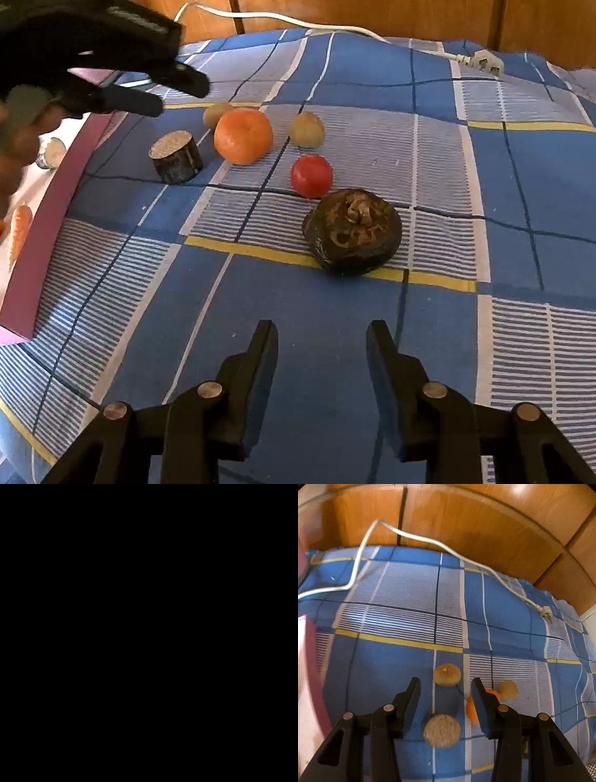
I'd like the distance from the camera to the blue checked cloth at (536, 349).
The camera is 0.113 metres from the blue checked cloth at (536, 349).
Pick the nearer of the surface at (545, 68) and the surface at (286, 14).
Closer: the surface at (545, 68)
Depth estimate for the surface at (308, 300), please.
0.149 metres or so.
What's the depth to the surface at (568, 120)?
I'd estimate 0.174 metres.
